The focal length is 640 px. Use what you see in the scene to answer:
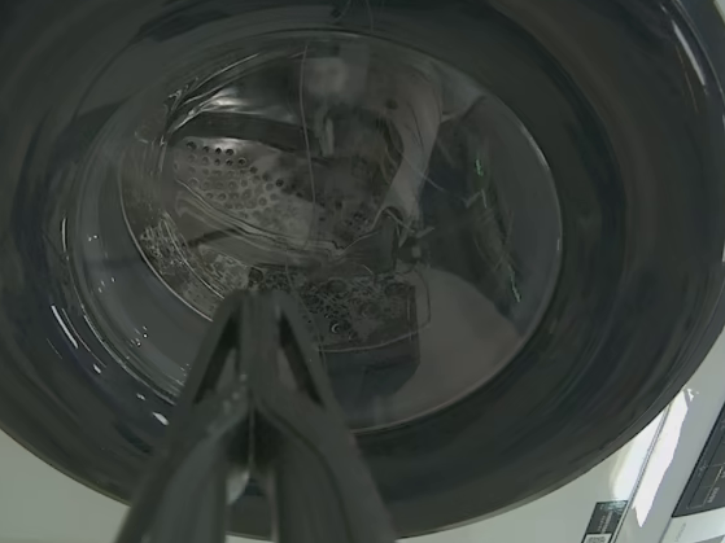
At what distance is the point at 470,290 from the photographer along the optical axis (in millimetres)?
422

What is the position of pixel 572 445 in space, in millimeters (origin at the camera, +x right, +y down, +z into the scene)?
(135, 114, 438)

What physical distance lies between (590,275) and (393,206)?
117 millimetres

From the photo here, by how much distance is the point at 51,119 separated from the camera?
32.1 cm

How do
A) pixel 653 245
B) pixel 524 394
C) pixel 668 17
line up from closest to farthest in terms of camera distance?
pixel 668 17 → pixel 653 245 → pixel 524 394

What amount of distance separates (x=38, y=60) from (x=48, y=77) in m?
0.010

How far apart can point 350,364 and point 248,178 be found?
6.32 inches

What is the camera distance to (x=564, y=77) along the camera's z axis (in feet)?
1.036

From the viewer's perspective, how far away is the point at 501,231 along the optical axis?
1.291ft

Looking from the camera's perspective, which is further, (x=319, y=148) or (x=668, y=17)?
(x=319, y=148)

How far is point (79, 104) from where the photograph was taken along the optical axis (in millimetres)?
323

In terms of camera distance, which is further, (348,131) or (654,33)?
(348,131)

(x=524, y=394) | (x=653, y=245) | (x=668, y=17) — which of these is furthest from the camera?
(x=524, y=394)

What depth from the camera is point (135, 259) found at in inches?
15.92

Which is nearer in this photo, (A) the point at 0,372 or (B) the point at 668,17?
(B) the point at 668,17

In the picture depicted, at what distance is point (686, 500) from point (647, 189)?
0.335 m

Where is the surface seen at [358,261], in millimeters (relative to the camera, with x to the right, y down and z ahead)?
(-3, -7, 426)

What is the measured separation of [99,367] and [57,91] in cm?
19.8

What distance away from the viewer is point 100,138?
34.3 cm

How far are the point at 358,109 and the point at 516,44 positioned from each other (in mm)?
90

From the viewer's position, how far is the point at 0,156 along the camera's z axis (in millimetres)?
319

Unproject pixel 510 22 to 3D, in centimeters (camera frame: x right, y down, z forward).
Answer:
(6.5, -11.2, 30.3)

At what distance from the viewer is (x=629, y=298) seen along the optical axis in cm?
37.7
